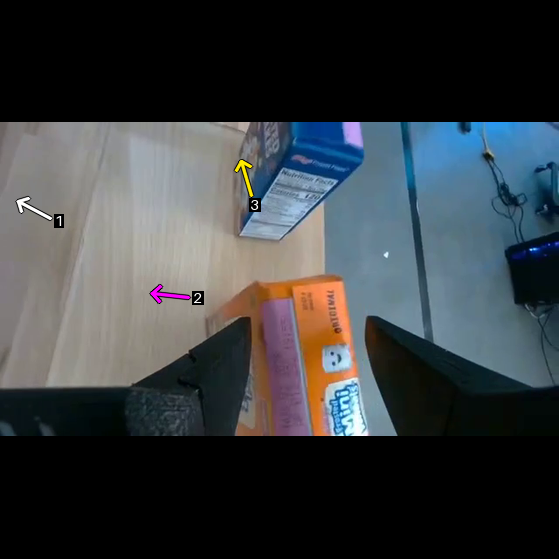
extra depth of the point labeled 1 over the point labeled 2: 4 inches
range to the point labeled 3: 9 inches
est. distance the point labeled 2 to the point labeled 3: 5 inches
